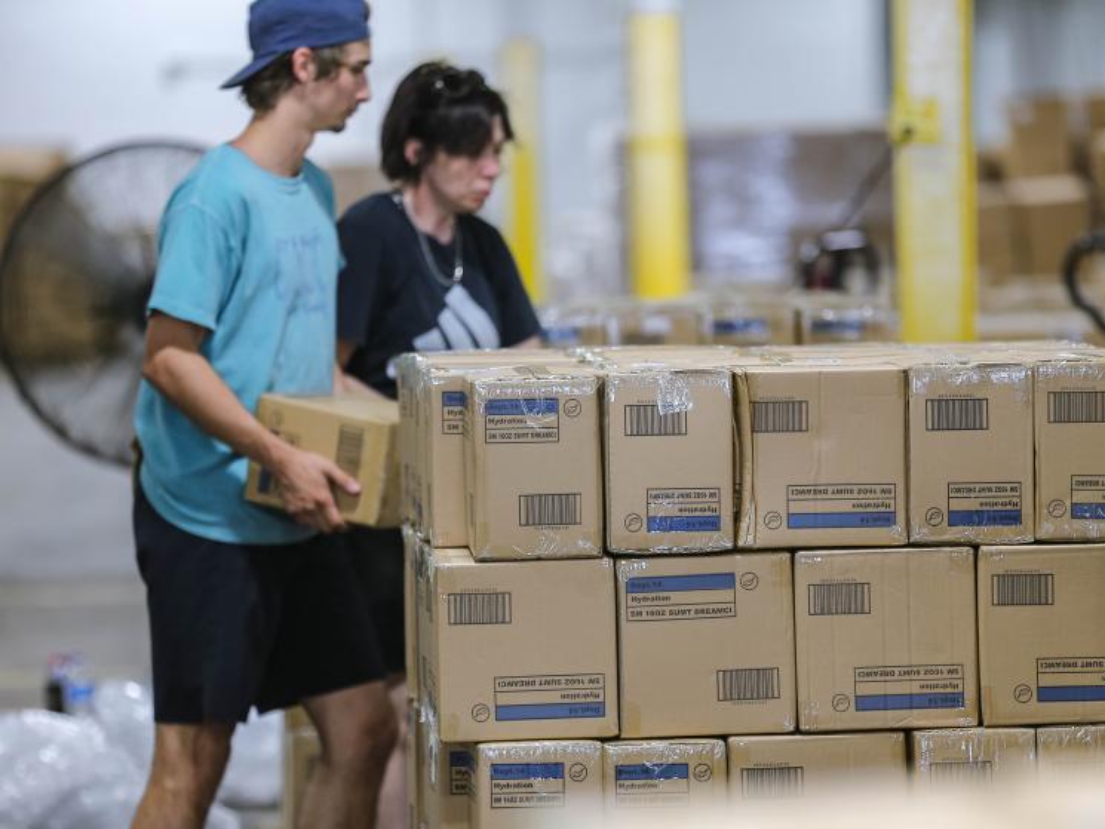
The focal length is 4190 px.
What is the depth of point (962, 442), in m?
6.31
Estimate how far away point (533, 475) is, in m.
6.08
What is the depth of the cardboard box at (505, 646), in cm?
607.6
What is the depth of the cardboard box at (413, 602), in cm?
689.6
